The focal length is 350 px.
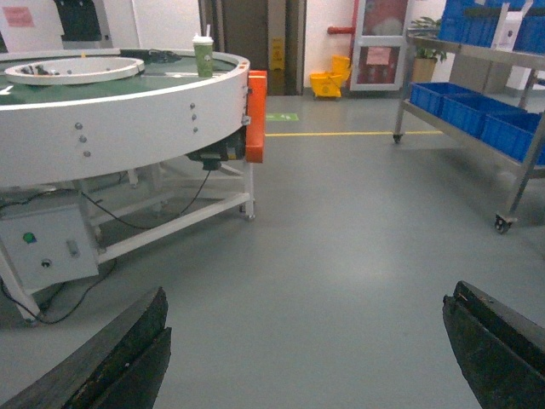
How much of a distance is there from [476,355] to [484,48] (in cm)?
245.4

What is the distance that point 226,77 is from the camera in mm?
1398

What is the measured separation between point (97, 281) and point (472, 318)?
5.791ft

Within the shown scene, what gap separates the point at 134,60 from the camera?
73.00 inches

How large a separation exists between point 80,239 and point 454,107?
2.357m

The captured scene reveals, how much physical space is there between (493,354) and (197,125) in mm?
1322

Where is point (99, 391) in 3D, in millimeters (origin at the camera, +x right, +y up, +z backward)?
(-37, -36, -70)

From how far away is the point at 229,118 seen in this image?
1465 mm

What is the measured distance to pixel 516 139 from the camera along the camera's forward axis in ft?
6.031

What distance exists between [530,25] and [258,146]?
5.635 ft

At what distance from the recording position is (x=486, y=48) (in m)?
2.143

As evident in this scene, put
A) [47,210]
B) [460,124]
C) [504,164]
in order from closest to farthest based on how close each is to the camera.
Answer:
[47,210] < [504,164] < [460,124]

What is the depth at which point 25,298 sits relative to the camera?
1292 mm

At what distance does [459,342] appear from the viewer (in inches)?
3.87

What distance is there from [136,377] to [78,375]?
1.9 cm

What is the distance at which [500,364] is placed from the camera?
8.4 cm

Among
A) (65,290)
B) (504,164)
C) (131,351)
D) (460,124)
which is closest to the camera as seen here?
(131,351)

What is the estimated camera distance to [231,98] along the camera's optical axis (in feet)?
4.751

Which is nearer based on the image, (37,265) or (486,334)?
(486,334)

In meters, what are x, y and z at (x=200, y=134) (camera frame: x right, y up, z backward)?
(-0.310, 0.307, -1.330)

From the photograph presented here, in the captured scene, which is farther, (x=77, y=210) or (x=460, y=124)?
(x=460, y=124)

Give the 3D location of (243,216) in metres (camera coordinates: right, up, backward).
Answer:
(-0.223, -0.014, -2.087)

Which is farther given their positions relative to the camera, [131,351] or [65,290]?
[65,290]
